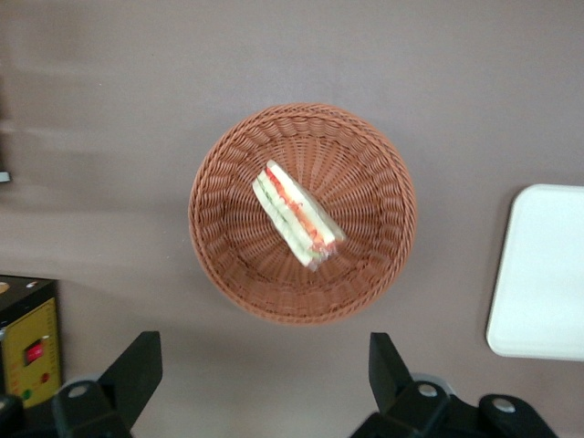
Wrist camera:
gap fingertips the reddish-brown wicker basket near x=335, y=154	0.353m
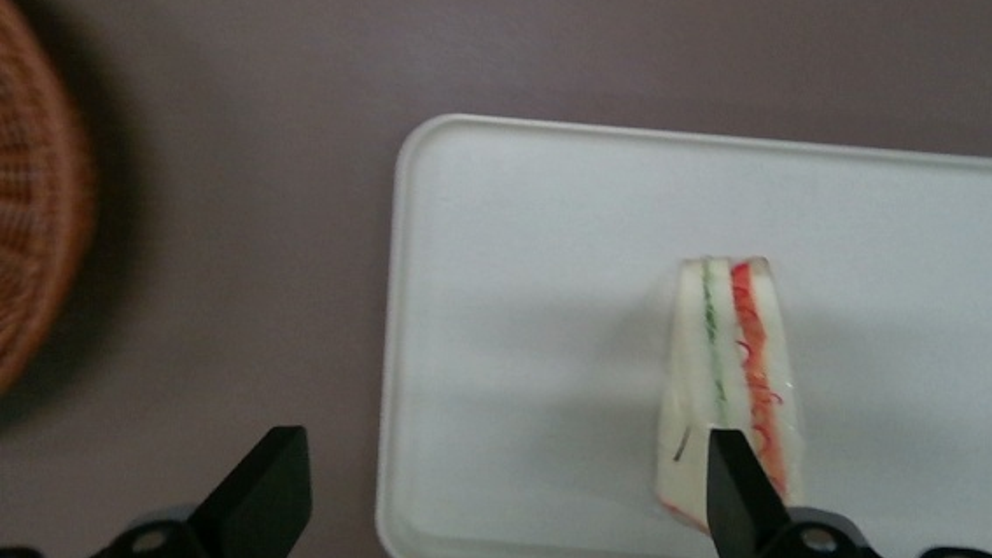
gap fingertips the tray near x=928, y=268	0.305m
